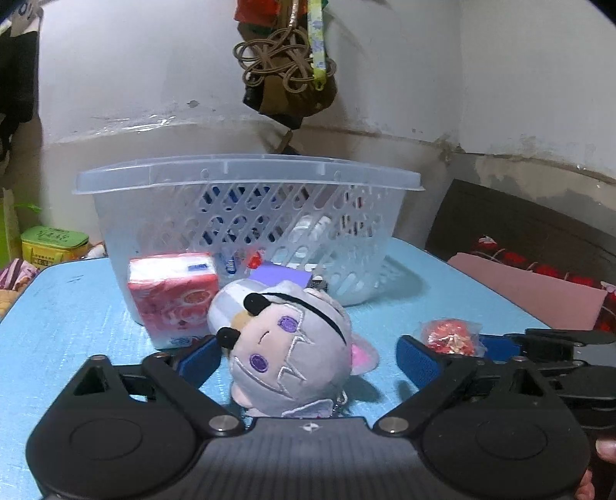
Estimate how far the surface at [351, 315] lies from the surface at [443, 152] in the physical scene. Roughly 125.5 centimeters.
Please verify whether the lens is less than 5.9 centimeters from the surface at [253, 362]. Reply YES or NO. NO.
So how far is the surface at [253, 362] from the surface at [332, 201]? Roughly 12.7 centimeters.
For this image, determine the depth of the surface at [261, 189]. Roughly 17.9 centimeters.
